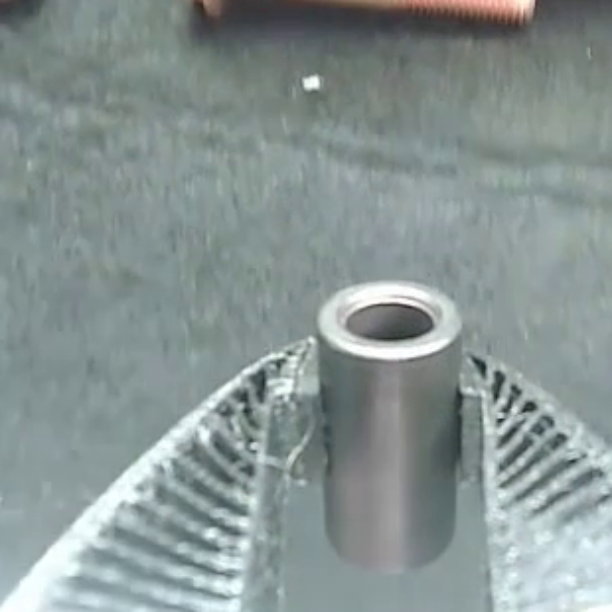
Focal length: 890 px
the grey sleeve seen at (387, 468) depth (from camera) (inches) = 5
